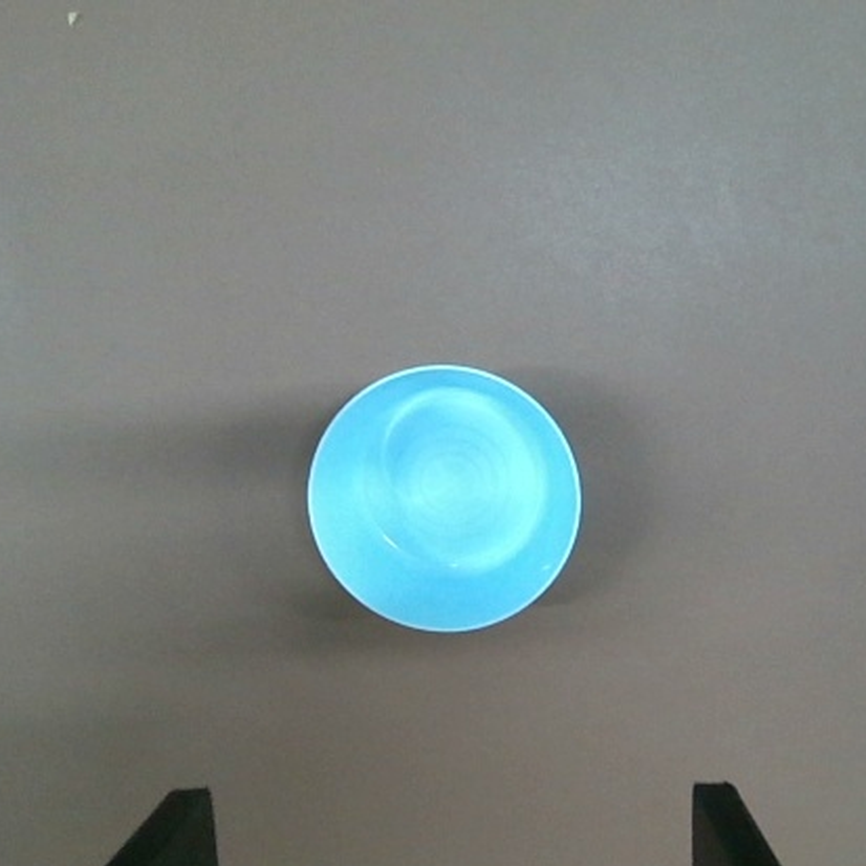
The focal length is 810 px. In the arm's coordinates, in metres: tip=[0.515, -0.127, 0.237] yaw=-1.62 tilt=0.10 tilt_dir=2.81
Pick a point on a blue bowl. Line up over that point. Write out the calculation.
Blue bowl: pixel (445, 498)
Where the gripper would land: (495, 520)
Gap right in the picture ≈ -0.026 m
Gap up in the picture ≈ 0.012 m
Picture right, in the arm's axes = (cos(yaw), sin(yaw)) = (cos(-1.62), sin(-1.62)) = (-0.049, -0.999)
Picture up, in the arm's axes = (-sin(yaw), cos(yaw)) = (0.999, -0.049)
Move = gap right × picture right + gap up × picture up = -0.026 × (-0.049, -0.999) + 0.012 × (0.999, -0.049) = (0.013, 0.025) m
New position = tip + move = (0.515, -0.127) + (0.013, 0.025) = (0.528, -0.102) m
Distance to move = √(0.013² + 0.025²) = 0.028 m
Lined up before the move (within 0.02 m)? 0.028 ≥ 0.02, so no
